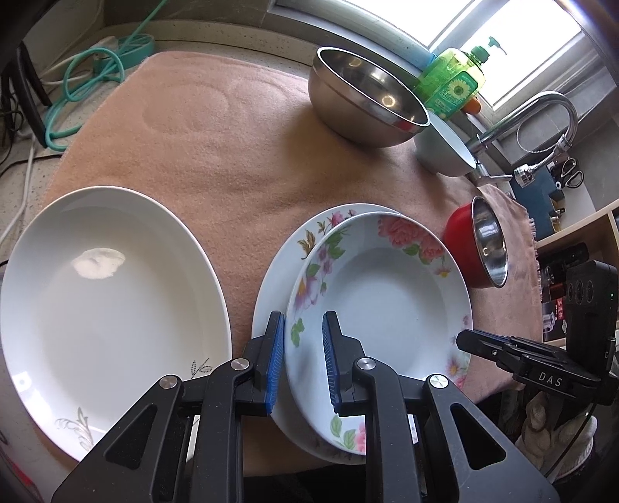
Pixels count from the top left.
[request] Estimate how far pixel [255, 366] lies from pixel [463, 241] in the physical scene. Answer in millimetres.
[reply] approximately 227 mm
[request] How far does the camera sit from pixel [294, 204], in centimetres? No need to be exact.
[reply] approximately 18 cm
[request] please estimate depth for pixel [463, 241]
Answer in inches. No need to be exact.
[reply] approximately 8 in
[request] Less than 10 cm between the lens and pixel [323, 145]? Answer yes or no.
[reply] no
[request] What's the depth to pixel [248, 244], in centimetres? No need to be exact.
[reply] approximately 16 cm
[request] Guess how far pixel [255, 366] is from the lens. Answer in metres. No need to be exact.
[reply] approximately 0.08 m
